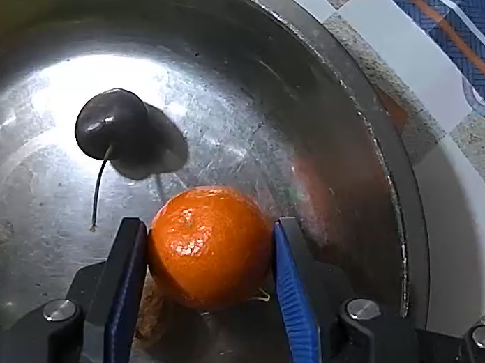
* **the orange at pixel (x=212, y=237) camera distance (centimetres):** 10.6
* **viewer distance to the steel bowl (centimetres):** 14.8
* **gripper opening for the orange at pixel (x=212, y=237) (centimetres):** 3.3
